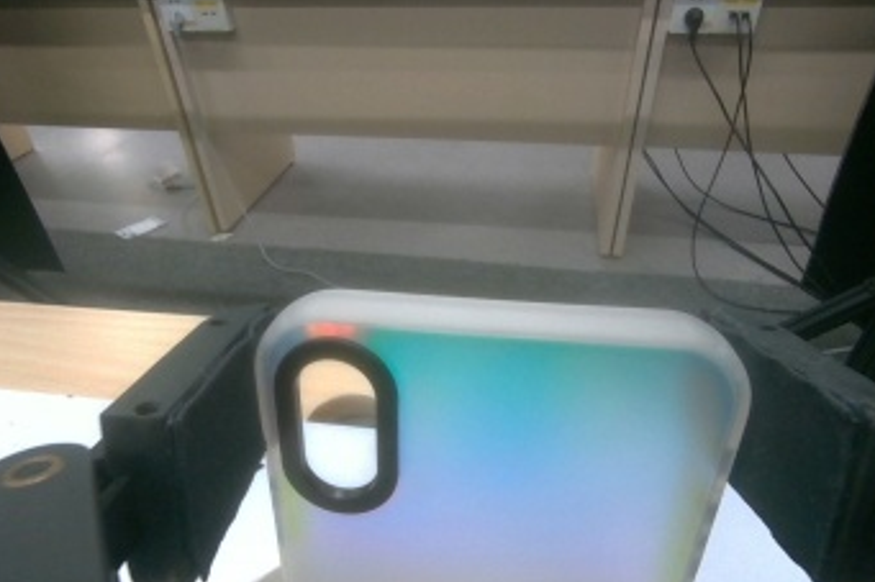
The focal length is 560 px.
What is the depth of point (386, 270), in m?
1.557
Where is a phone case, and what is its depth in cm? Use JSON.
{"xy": [565, 408], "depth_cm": 7.1}
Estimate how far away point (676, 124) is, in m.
1.321
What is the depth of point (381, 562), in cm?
8.3
